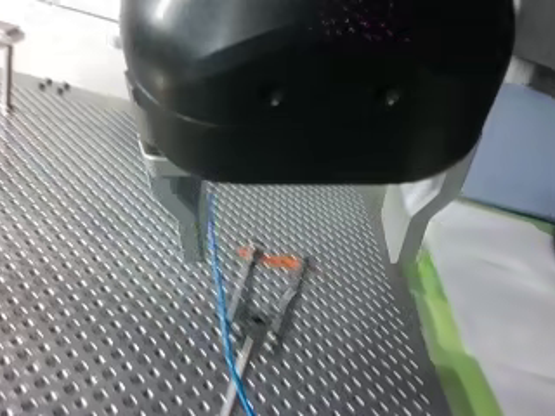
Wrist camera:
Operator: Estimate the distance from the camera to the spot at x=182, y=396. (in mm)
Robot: The spot at x=182, y=396 sits about 370 mm away.
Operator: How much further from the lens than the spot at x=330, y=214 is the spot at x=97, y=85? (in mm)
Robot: Roughly 220 mm.
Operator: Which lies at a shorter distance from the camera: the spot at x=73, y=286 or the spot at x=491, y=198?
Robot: Looks like the spot at x=73, y=286.
